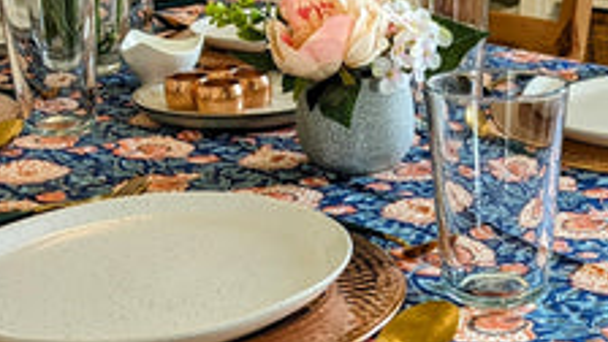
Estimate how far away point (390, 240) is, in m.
1.035
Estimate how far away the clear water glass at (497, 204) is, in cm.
90.7
